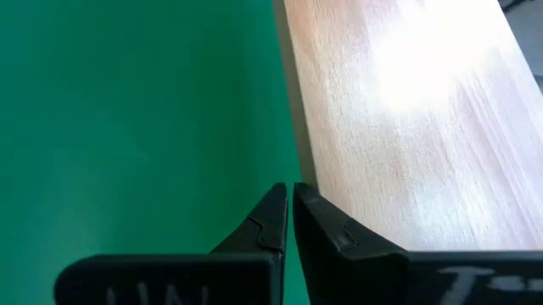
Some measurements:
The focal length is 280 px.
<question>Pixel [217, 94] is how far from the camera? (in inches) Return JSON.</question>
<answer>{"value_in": 10.3}</answer>
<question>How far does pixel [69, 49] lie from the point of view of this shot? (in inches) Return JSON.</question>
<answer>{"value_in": 8.7}</answer>
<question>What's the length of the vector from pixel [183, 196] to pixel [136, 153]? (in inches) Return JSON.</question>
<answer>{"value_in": 2.0}</answer>
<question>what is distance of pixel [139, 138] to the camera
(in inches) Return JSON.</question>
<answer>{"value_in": 8.7}</answer>
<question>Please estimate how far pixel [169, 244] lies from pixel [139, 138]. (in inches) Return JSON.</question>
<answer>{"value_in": 3.4}</answer>
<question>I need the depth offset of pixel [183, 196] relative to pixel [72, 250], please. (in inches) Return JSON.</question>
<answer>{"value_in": 1.5}</answer>
